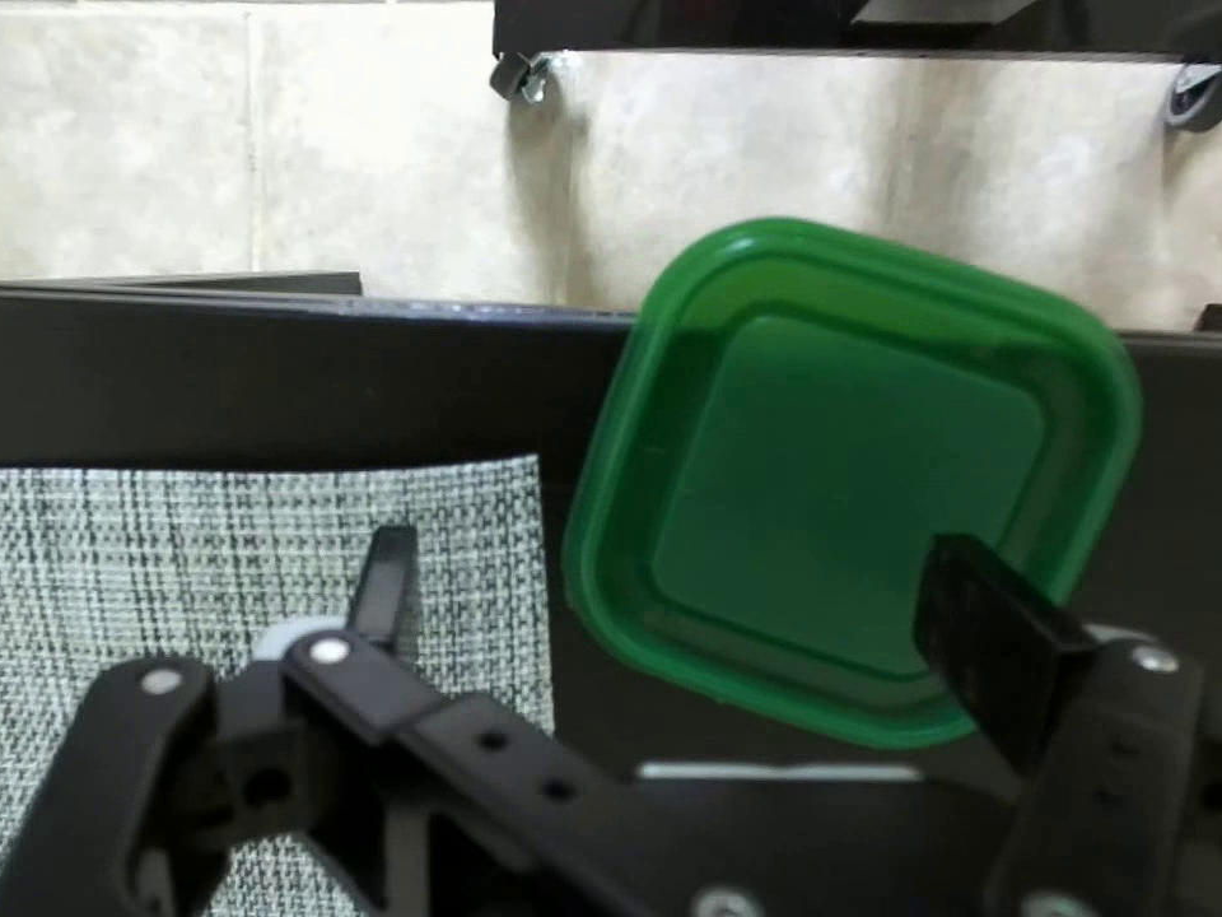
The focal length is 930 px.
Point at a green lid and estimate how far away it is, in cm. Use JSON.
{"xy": [868, 399], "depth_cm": 16.6}
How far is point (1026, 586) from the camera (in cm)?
13.7
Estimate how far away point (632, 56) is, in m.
0.837
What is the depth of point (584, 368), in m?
0.175
